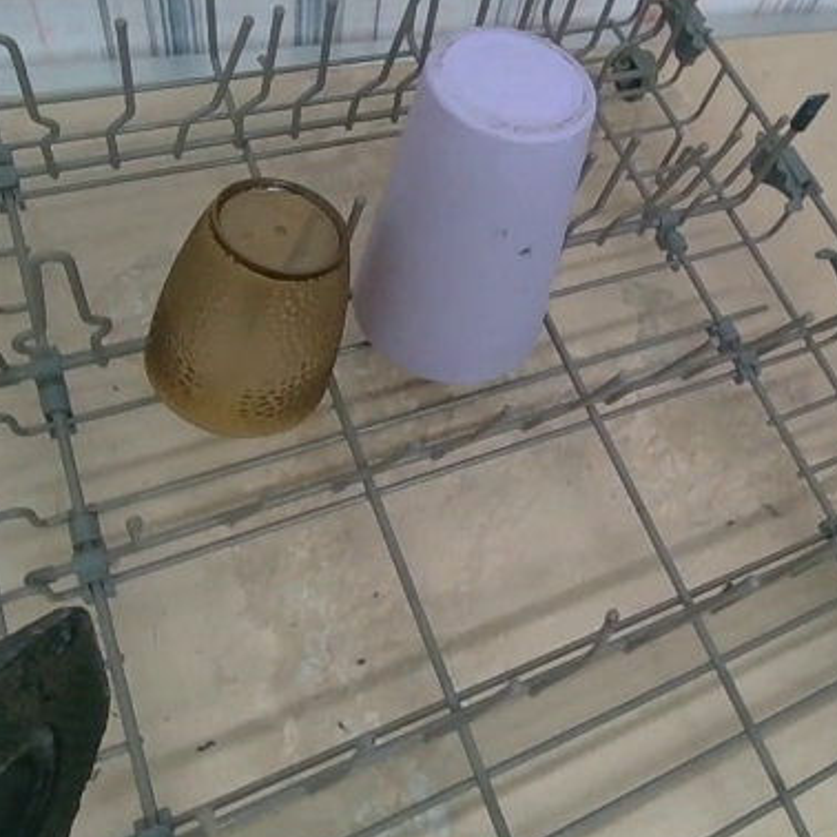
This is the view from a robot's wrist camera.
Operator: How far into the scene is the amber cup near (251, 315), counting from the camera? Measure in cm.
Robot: 29.7cm
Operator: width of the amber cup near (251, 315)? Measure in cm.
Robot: 6.4cm
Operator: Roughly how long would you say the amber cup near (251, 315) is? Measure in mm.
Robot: 98mm
